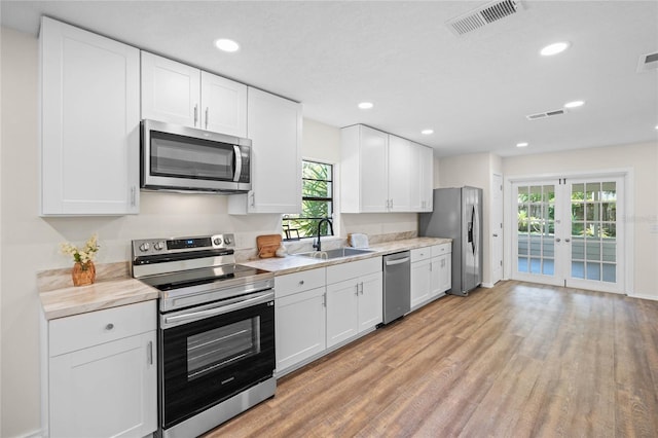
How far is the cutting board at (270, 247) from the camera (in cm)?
317.0
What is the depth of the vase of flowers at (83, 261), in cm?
199.5
